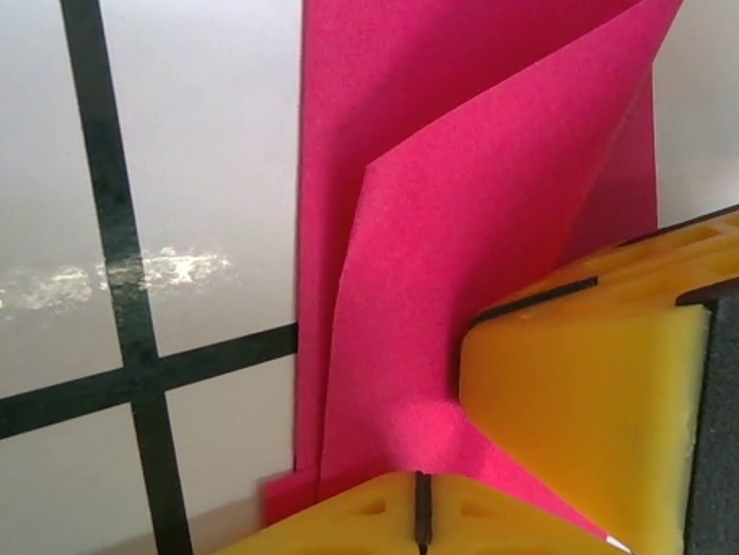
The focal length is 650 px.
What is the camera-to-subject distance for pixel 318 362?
8.8cm

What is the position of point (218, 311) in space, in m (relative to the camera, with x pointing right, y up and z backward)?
(-0.018, -0.004, -0.080)

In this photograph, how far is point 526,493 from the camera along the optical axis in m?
0.117

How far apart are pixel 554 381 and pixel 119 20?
7.0cm

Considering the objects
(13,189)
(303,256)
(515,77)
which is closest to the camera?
(13,189)

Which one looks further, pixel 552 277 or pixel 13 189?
pixel 552 277

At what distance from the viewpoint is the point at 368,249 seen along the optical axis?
92 millimetres

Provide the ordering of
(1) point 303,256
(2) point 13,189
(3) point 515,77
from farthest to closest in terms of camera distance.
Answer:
(3) point 515,77, (1) point 303,256, (2) point 13,189

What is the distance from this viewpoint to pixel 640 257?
0.106m

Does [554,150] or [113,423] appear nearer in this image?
[113,423]

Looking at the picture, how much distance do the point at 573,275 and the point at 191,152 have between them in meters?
0.065

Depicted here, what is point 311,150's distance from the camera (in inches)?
3.45

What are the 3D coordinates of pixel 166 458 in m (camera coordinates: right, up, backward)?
(-0.023, -0.021, -0.076)

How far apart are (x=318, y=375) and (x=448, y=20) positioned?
0.200 feet

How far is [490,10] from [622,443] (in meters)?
0.075

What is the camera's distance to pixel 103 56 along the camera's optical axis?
7.1 cm

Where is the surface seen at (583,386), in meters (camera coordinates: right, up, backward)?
(0.028, -0.014, -0.084)

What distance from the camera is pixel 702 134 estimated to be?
0.543ft

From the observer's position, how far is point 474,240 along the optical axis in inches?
4.19

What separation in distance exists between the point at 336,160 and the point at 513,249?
40 millimetres

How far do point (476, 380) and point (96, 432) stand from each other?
0.054 metres

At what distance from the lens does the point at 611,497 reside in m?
0.082

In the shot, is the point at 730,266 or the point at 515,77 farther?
the point at 515,77
